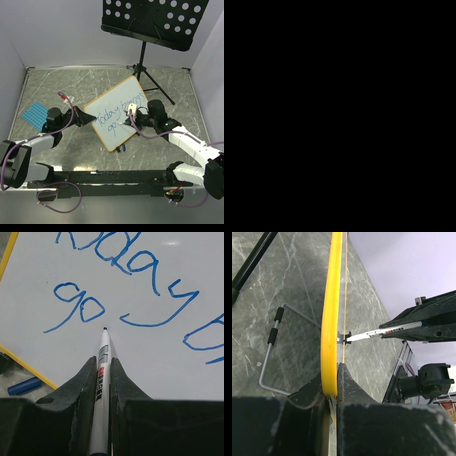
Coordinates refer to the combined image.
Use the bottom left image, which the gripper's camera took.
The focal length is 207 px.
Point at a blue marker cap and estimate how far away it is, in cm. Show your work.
Location: (23, 385)
Opposite edges: (8, 393), (40, 380)
Size in pixels = √((40 − 8)² + (393 − 380)²) = 35 px
Physical size ≈ 4.0 cm
Depth = focal length × physical size / size in pixels = 207 × 4.0 / 35 = 23.7 cm
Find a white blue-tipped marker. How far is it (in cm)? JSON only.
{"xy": [102, 370], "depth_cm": 13.8}
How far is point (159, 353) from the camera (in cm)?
19.7
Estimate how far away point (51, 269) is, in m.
0.193
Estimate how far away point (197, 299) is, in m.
0.172
